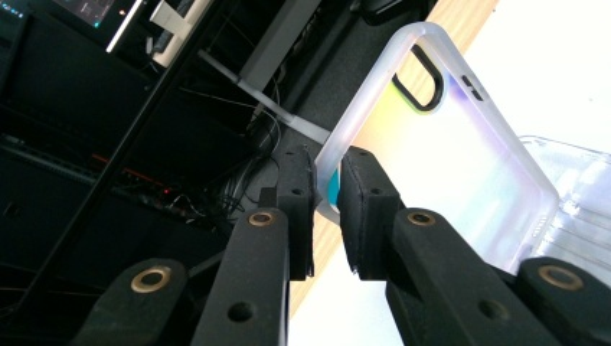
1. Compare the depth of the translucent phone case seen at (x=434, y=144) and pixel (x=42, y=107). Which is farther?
pixel (x=42, y=107)
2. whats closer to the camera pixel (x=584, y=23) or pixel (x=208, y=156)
pixel (x=584, y=23)
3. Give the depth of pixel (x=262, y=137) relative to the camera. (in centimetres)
181.3 cm
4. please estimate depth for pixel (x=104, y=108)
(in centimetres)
133.3 cm
